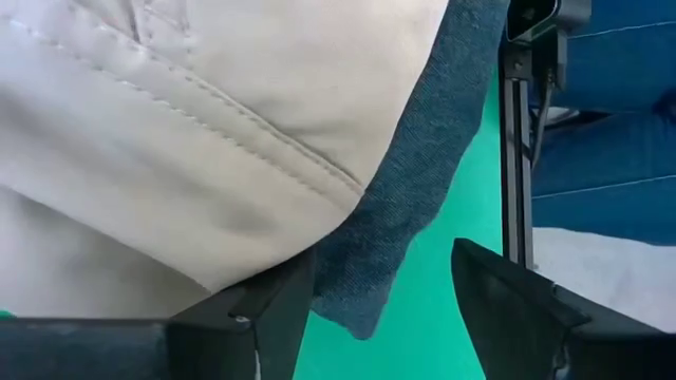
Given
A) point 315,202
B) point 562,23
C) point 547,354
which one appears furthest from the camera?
point 562,23

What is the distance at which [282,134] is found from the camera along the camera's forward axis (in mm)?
76

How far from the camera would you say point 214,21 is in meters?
0.067

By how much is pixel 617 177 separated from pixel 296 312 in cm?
61.6

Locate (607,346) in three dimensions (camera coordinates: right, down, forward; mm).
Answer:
(38, 22, 48)

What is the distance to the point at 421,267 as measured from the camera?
233mm

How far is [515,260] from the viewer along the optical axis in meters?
0.246

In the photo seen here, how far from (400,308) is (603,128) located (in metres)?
0.539

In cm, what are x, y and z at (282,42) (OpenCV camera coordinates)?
(-1.2, -3.1, 7.1)

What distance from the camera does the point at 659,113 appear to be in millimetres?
514

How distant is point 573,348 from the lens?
5.4 centimetres

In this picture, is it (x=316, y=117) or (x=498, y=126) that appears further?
(x=498, y=126)

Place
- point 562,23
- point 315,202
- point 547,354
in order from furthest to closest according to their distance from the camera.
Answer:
point 562,23 > point 315,202 > point 547,354

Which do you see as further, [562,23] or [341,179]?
[562,23]

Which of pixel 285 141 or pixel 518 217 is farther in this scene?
pixel 518 217

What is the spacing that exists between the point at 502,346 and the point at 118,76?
9.8 cm

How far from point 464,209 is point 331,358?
135 mm

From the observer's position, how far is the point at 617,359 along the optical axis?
0.151 ft

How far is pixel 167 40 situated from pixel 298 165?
0.036 metres

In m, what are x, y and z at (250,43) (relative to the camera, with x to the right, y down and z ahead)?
(-0.018, -0.031, 0.069)

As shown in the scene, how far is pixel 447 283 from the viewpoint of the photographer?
0.236m

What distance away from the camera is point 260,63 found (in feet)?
0.232
